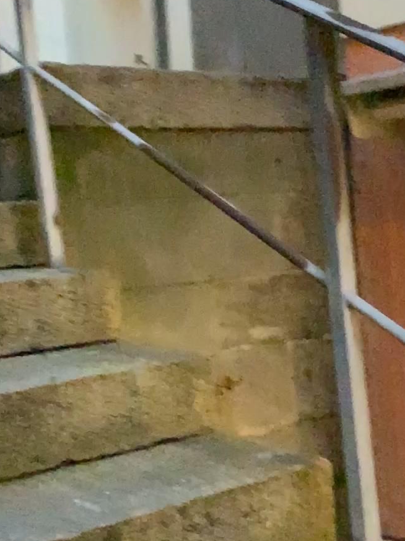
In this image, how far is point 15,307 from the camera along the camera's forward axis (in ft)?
6.85

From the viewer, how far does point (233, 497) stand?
65.4 inches

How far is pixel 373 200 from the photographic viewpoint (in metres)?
2.99

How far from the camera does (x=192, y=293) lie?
2793mm

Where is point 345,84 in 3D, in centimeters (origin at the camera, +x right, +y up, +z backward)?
(41, 53, -283)

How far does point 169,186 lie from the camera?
8.85 feet

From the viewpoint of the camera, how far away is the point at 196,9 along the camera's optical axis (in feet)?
11.5

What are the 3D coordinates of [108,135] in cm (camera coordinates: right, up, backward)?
(-24, 35, -254)

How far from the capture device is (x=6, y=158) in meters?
2.56

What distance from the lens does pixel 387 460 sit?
9.88ft

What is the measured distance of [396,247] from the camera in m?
2.97

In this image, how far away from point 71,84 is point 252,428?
43.6 inches

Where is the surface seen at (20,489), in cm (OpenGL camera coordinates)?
(-31, -37, -164)
